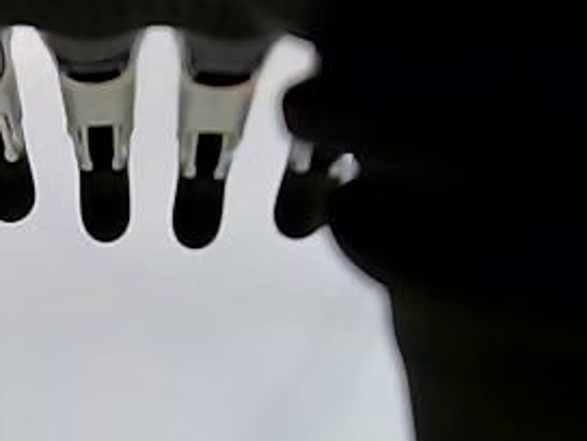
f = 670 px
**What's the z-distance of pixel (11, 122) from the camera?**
approx. 0.141 m

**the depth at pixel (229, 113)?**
approx. 0.141 m

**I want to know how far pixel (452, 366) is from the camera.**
approx. 0.065 m

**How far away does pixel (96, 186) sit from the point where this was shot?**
approx. 0.170 m

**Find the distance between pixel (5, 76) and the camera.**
approx. 0.125 m

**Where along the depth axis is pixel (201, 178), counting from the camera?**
approx. 0.164 m

